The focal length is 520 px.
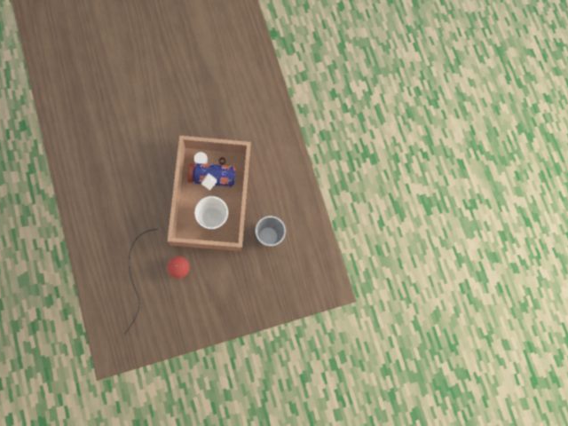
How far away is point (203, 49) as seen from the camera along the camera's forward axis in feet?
5.224

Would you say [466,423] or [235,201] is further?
[466,423]

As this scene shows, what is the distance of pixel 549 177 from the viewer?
100.04 inches

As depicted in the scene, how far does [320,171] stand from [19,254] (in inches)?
54.43

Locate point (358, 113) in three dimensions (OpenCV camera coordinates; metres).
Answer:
(0.353, -0.478, 2.512)

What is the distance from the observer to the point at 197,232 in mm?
1469

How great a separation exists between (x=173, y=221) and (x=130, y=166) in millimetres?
235

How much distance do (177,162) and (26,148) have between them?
4.103 feet

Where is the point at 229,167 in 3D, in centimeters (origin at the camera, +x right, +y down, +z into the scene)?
(-15.4, -12.9, 146.2)

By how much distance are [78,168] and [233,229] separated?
481 mm

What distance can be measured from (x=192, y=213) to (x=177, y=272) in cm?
18.4

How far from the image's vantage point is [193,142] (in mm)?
1467

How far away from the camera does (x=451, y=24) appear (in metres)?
2.665

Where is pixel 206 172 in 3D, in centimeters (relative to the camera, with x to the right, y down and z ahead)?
(-21.7, -11.2, 144.4)

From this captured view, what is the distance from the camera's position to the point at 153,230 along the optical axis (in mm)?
1458

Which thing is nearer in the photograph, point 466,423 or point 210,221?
point 210,221

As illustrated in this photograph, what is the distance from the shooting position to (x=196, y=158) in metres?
1.487

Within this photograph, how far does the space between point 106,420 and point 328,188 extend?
1.378 m

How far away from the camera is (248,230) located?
4.882 ft

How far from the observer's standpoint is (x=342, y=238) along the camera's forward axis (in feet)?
7.792
